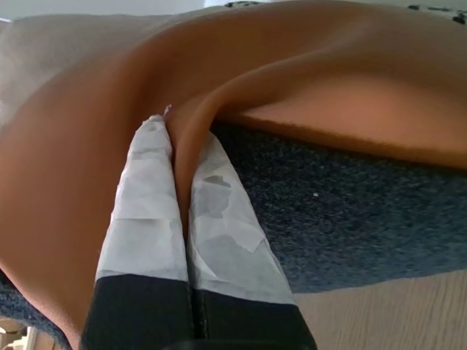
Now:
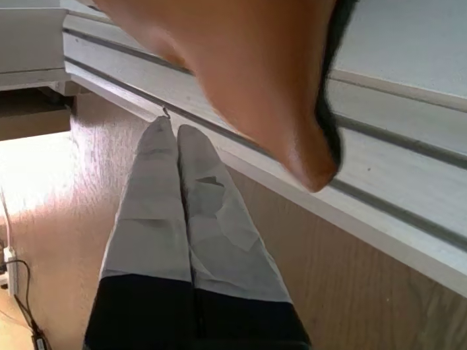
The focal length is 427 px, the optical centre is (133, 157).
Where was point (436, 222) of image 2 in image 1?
out of view
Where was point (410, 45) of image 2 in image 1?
out of view
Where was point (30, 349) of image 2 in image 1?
out of view
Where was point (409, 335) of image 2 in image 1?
out of view
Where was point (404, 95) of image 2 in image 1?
out of view
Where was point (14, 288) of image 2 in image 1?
out of view
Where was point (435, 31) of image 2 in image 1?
out of view
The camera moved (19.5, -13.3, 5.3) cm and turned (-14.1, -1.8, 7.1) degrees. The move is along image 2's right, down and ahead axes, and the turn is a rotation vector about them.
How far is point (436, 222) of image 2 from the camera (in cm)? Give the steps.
In image 1: out of view, so can't triangulate
Depth by eye ≈ 21.8 cm
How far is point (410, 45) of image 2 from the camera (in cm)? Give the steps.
In image 1: out of view, so can't triangulate
Depth by eye ≈ 21.4 cm
